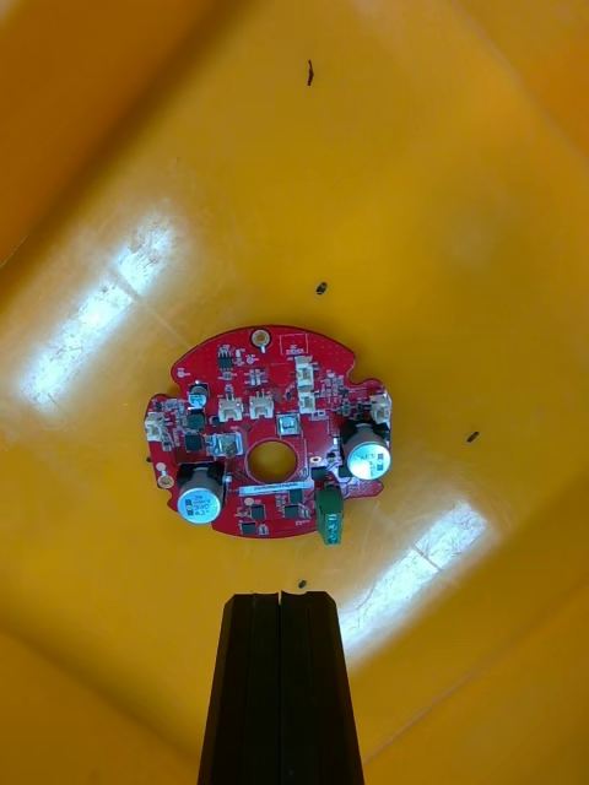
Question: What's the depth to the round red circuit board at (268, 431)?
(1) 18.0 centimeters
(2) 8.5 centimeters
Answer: (1)

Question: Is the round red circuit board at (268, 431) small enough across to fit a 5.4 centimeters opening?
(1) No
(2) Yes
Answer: (1)

